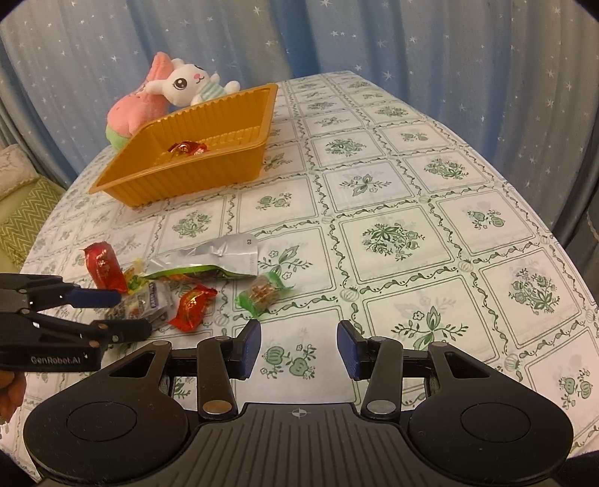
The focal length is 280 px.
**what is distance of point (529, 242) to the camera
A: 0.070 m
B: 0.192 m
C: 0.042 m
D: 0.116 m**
B: 0.192 m

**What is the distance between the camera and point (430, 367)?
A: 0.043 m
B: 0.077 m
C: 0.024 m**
B: 0.077 m

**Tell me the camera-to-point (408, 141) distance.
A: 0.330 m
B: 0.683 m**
A: 0.330 m

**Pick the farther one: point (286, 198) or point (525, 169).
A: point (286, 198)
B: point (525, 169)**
B: point (525, 169)

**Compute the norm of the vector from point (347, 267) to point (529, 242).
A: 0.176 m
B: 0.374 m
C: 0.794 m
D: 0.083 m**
A: 0.176 m

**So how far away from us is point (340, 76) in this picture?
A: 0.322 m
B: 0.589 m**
B: 0.589 m

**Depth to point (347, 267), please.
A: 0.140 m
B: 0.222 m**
B: 0.222 m

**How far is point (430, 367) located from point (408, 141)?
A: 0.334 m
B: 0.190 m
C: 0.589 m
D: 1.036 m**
A: 0.334 m

